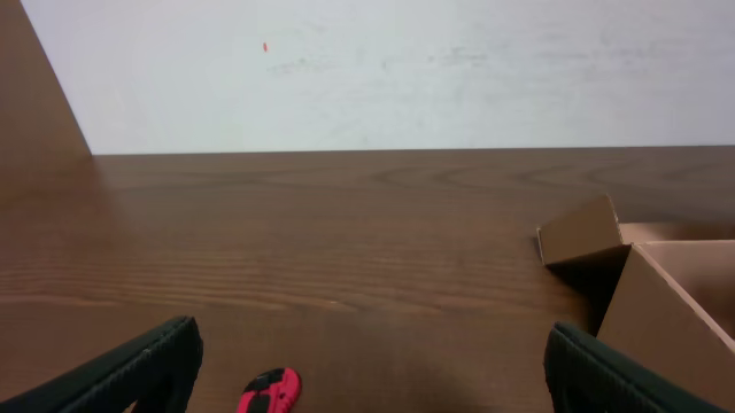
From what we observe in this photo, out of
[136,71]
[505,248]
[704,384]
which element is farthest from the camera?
[136,71]

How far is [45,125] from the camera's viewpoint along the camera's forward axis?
23.12 inches

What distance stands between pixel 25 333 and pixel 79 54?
1.512 ft

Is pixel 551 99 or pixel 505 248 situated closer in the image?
pixel 505 248

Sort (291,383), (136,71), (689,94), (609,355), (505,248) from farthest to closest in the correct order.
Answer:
1. (136,71)
2. (689,94)
3. (505,248)
4. (291,383)
5. (609,355)

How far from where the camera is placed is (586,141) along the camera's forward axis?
0.578 meters

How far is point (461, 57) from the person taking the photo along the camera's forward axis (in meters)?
0.528

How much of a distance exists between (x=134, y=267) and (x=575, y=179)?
1.785 feet

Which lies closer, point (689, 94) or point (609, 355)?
point (609, 355)

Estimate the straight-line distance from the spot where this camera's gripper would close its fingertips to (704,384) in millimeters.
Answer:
183

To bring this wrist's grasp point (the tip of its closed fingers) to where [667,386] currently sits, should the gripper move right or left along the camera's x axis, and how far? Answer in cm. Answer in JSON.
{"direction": "right", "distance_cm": 5.2}

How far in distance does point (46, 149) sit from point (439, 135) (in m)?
0.628

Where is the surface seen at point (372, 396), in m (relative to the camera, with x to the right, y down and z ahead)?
(0.001, 0.130, 0.255)

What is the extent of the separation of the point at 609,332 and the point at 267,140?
538 mm

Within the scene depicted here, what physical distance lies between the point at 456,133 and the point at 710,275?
15.33 inches

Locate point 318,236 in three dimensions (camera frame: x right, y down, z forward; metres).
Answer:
(-0.058, 0.033, 0.417)

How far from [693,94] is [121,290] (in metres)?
0.763

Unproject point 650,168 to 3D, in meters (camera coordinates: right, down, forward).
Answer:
(0.393, -0.055, 0.518)

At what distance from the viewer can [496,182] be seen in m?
0.504

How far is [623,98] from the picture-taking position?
539 mm

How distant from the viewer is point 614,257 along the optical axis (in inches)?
11.07

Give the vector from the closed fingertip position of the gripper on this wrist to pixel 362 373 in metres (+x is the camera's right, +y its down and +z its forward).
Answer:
(-0.005, 0.087, 0.175)

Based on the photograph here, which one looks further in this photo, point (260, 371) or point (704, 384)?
point (260, 371)

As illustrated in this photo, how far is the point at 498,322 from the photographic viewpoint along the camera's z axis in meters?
0.303

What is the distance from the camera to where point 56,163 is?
608mm

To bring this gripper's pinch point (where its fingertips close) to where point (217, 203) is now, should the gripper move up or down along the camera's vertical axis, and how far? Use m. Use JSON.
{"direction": "up", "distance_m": 0.039}

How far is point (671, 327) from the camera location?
19.4 centimetres
